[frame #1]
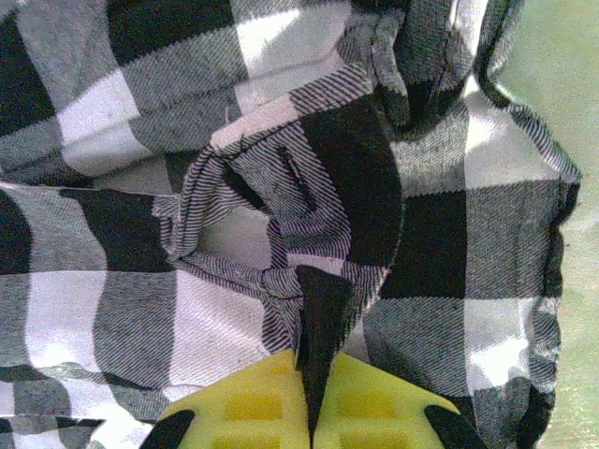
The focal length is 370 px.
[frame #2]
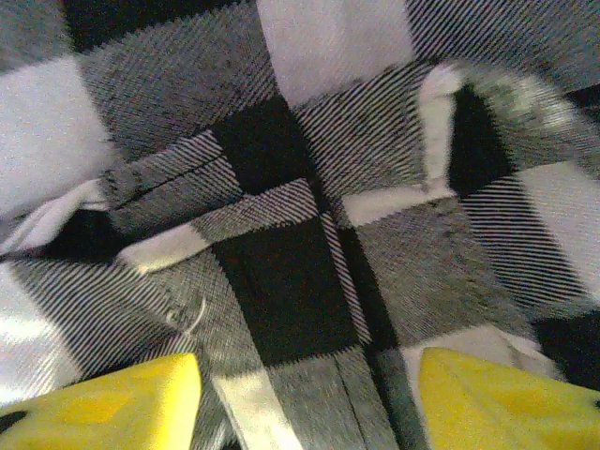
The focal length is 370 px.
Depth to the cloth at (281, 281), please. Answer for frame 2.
~8.9 cm.
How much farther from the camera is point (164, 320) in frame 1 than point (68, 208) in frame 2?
5.8 cm.
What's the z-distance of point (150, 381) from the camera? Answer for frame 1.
~14.2 cm.
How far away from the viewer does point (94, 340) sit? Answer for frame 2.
~9.1 cm.
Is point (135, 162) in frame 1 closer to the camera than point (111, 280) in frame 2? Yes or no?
No.
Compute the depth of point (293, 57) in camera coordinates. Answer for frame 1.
~10.9 cm.
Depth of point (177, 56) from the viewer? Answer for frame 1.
~10.8 cm.
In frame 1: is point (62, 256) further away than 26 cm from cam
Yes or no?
No.
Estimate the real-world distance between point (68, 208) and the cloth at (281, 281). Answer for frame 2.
~5.1 cm.
